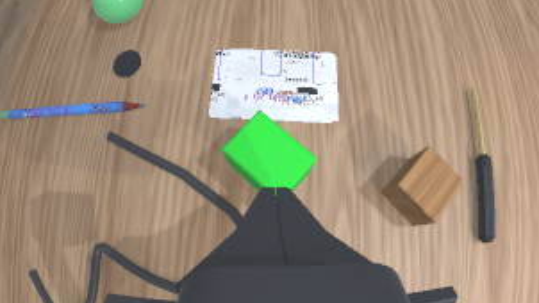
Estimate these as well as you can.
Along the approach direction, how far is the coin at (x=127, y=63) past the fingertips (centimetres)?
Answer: 10.5 cm
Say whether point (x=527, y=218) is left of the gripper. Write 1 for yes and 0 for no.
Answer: 0
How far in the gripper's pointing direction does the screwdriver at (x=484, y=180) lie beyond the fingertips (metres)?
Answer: 0.025 m
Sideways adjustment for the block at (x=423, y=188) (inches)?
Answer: right by 3.3 in
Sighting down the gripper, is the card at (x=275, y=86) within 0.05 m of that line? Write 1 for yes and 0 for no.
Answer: 1
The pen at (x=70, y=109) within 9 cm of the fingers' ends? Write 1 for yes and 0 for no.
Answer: 0
